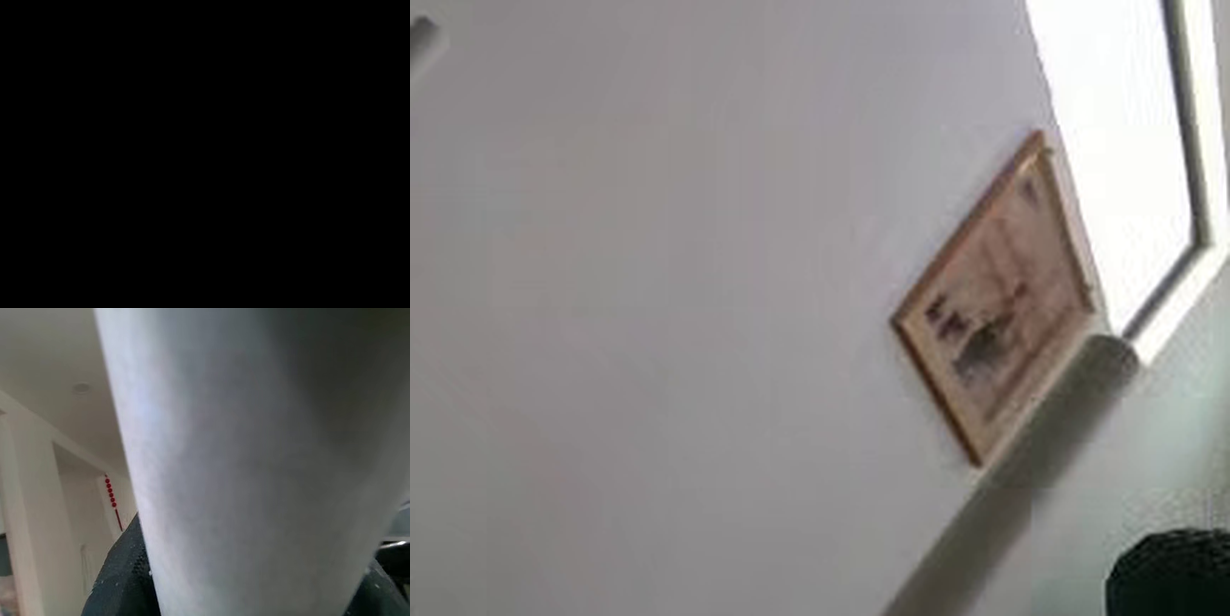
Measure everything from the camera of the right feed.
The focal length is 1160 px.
### Which one is closer up, the surface at (621, 64) or the surface at (1027, 183)?
The surface at (621, 64).

### Need depth of the surface at (601, 112) from the camera.
88 centimeters.

### What depth would a depth sensor at the camera report for the surface at (945, 299)?
128 centimeters.

### camera to the surface at (990, 328) distance pls
136 centimeters.

